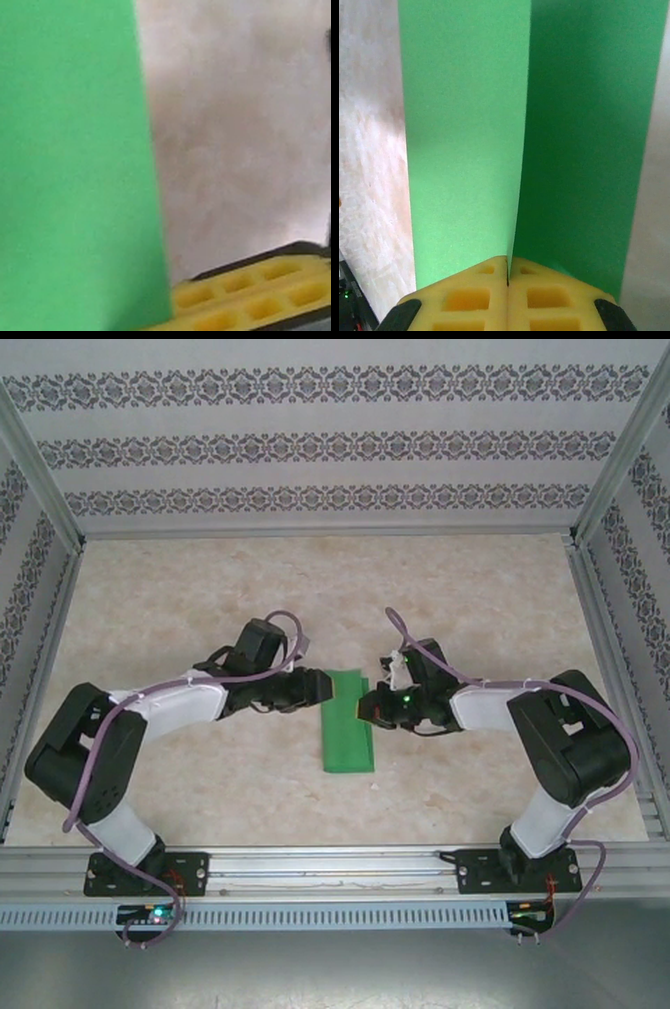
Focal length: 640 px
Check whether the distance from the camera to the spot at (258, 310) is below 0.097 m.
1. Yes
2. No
2

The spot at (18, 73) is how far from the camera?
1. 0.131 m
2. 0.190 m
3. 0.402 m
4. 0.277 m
1

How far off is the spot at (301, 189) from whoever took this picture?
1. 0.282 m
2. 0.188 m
1

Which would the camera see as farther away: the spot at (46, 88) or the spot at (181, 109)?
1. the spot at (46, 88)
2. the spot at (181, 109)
2

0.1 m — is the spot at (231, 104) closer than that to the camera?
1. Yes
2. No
2

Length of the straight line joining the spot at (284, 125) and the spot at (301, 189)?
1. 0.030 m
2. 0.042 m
1

